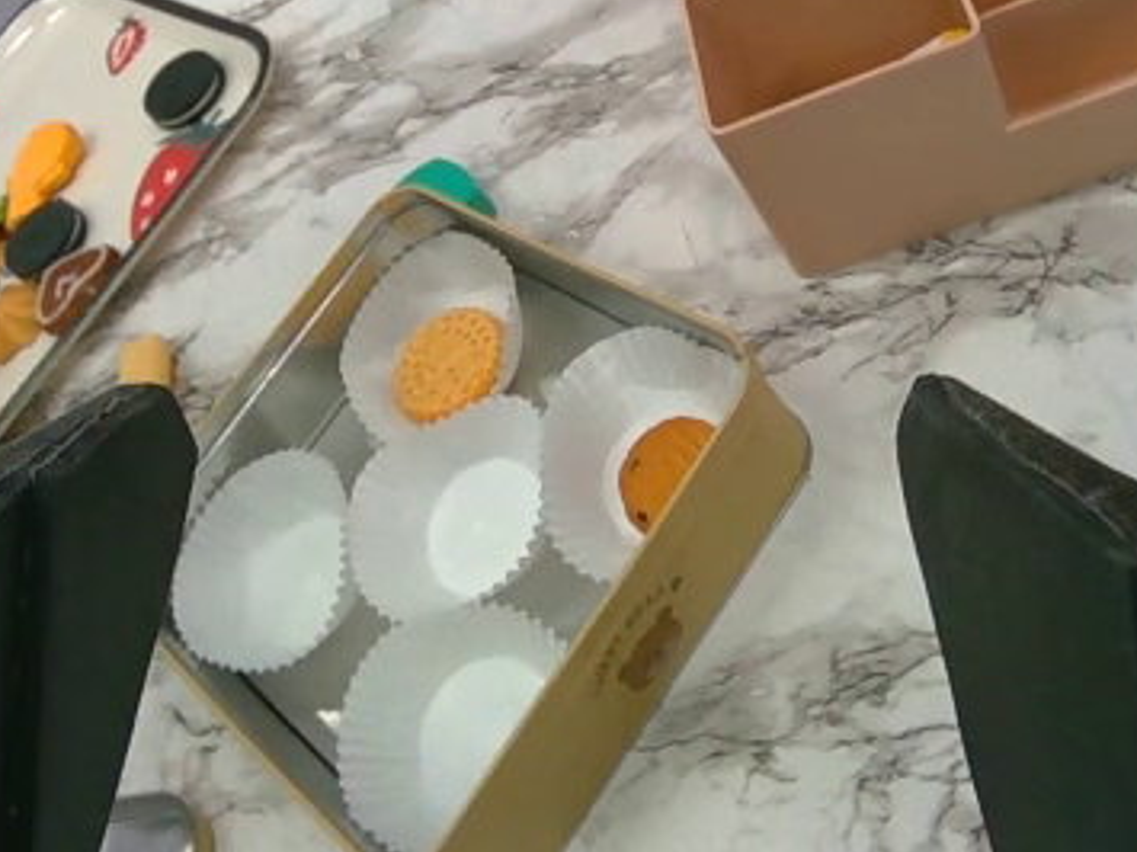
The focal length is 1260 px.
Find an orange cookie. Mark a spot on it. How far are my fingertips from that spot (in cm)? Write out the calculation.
Where the fingertips would meet: at (530, 414), depth: about 14.9 cm
Orange cookie: at (449, 366), depth: about 46.6 cm
Ahead = object depth - fingertip depth = 46.6 - 14.9 = 31.7 cm
Right of the fingertips: about -4.2 cm
Down from the fingertips: about 2.4 cm
Distance = sqrt(ahead^2 + right^2 + down^2) = sqrt(31.7^2 + (-4.2)^2 + 2.4^2) = 32.1 cm
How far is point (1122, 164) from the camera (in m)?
0.41
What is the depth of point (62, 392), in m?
0.59
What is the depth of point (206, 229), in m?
0.61
